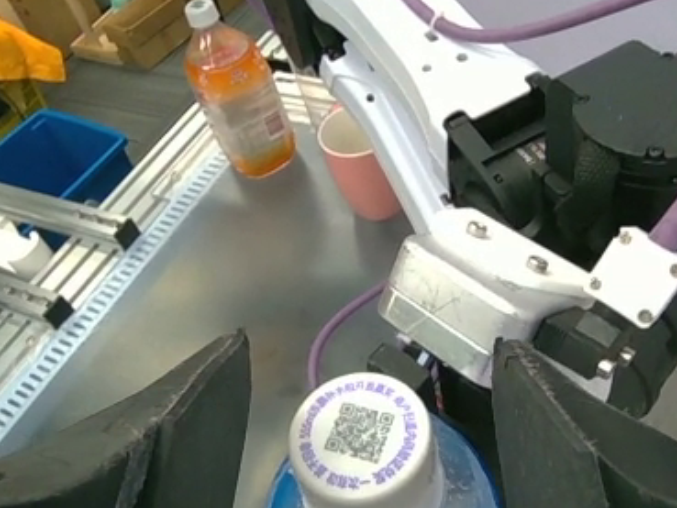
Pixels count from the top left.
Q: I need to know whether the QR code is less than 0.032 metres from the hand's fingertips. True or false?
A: true
